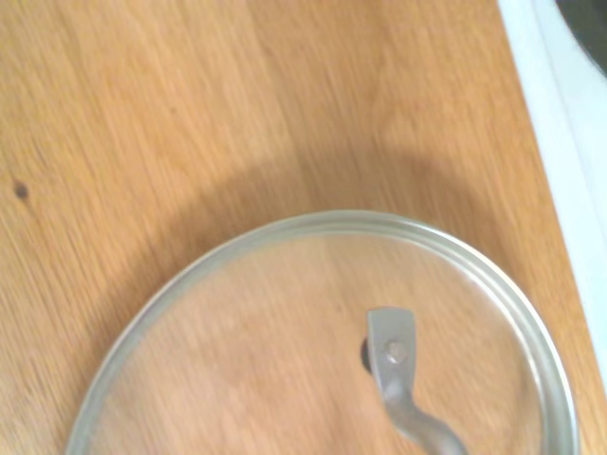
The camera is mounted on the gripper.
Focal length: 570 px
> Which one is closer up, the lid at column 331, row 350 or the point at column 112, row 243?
the point at column 112, row 243
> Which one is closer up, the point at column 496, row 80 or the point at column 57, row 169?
the point at column 57, row 169
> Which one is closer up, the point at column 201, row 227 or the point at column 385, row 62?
the point at column 201, row 227
